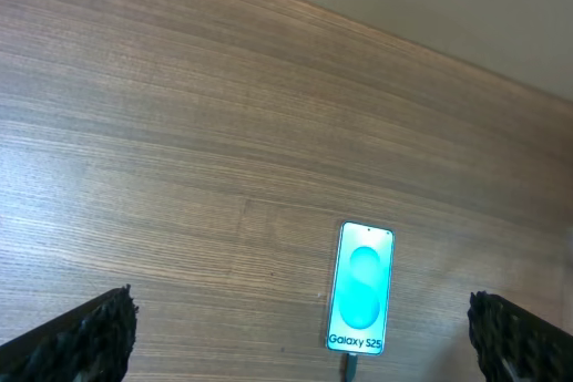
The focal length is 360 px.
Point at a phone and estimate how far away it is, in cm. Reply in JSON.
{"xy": [365, 256], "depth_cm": 43.1}
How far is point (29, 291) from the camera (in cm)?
32.8
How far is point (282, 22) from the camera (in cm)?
47.2
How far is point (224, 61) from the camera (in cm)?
43.6
